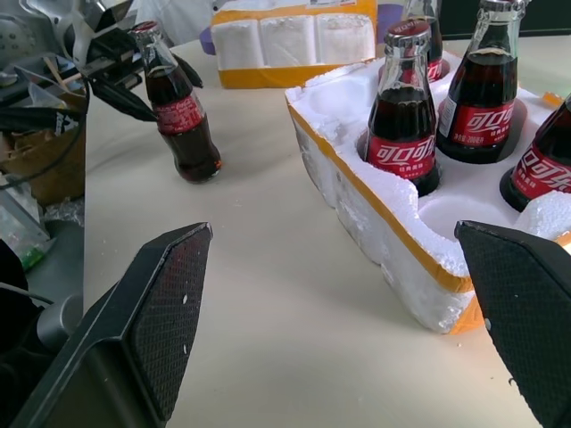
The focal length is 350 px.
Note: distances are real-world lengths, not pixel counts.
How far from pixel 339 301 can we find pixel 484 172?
0.153 metres

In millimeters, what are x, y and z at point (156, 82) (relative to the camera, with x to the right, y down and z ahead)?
(-118, -124, 329)

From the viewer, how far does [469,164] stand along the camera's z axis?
0.923 ft

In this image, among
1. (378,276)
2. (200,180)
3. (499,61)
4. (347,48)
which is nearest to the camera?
(499,61)

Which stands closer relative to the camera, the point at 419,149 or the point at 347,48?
the point at 419,149

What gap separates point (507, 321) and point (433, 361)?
18.5 centimetres

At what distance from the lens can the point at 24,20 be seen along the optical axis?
0.356m

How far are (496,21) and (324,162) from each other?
15.5 centimetres

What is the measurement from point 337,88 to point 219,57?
0.269m

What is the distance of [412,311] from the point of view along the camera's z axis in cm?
25.7

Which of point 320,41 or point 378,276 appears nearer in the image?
point 378,276

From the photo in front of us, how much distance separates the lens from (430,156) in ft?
0.842

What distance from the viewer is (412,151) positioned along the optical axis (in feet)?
0.808

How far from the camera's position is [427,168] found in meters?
0.259

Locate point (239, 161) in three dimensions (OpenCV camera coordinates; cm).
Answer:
(-5.2, -6.4, 43.7)

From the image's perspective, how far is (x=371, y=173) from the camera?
248 millimetres

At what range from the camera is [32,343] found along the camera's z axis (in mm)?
394

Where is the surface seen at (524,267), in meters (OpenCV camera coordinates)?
(0.050, 0.011, 0.072)

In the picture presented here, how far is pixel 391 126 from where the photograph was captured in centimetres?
24.0

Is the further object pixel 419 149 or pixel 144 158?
pixel 144 158

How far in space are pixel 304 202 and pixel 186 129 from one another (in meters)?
0.142

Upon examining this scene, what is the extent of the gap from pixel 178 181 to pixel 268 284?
19.8cm

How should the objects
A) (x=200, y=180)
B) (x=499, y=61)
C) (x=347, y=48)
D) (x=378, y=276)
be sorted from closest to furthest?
(x=499, y=61) < (x=378, y=276) < (x=200, y=180) < (x=347, y=48)
